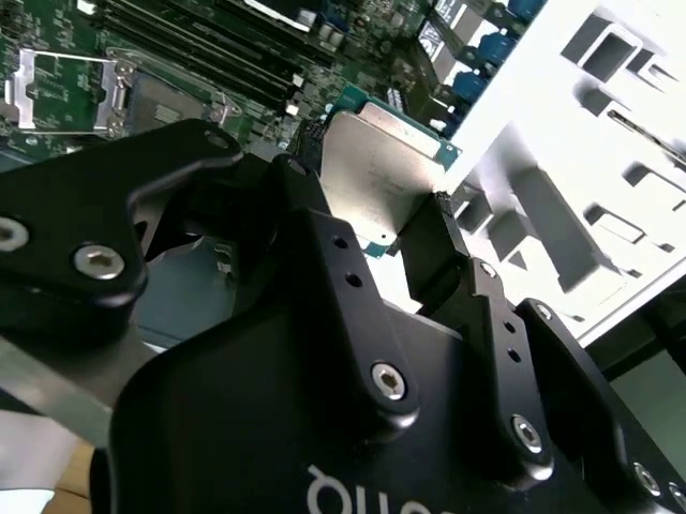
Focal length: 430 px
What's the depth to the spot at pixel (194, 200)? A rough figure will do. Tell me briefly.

From the lens, the spot at pixel (194, 200) is about 10 centimetres away.

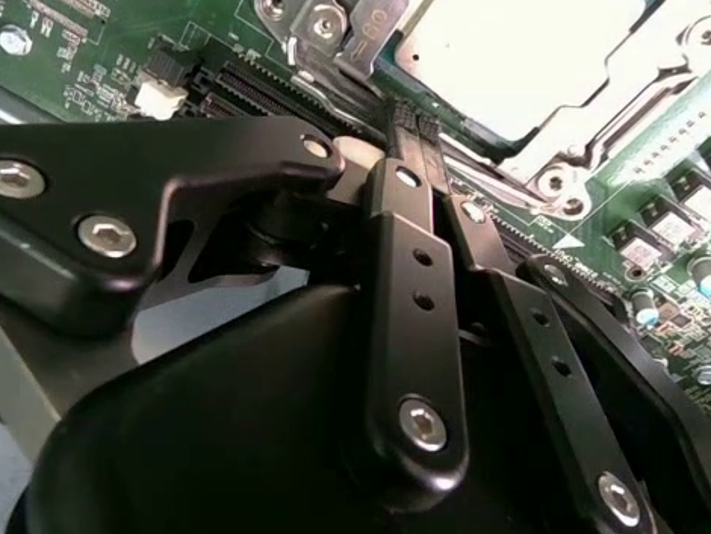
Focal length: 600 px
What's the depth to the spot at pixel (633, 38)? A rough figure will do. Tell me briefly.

From the lens, the spot at pixel (633, 38) is about 13 centimetres away.

